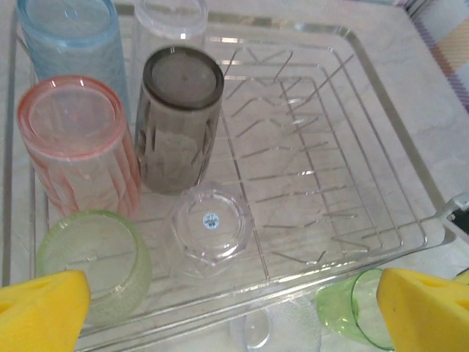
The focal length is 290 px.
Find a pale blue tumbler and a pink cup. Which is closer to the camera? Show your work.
Pale blue tumbler: pixel (72, 36), depth ≈ 19.8 cm
Pink cup: pixel (72, 122), depth ≈ 17.5 cm
Depths: 17.5 < 19.8
Closer to the camera: pink cup
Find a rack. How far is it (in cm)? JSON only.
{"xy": [315, 147], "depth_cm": 43.8}
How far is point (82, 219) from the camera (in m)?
0.176
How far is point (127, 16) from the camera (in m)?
0.435
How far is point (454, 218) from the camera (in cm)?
23.8
